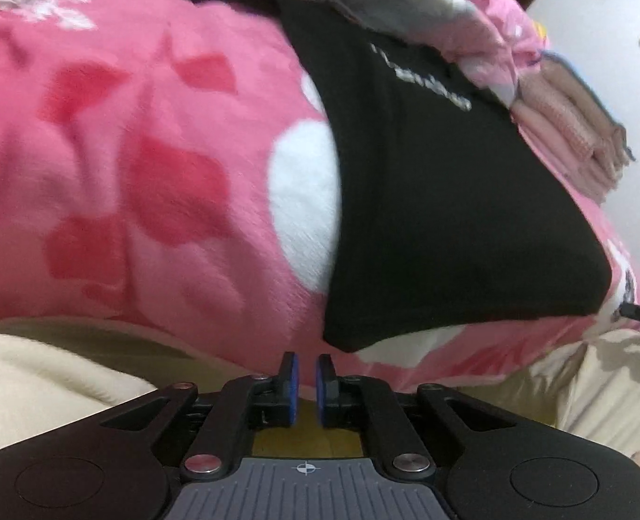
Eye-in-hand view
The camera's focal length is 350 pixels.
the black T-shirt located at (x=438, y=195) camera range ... 0.213 m
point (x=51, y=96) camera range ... 0.104 m
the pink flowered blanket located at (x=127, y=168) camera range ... 0.124 m
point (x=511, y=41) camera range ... 0.631 m
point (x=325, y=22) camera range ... 0.343 m
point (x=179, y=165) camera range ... 0.134 m
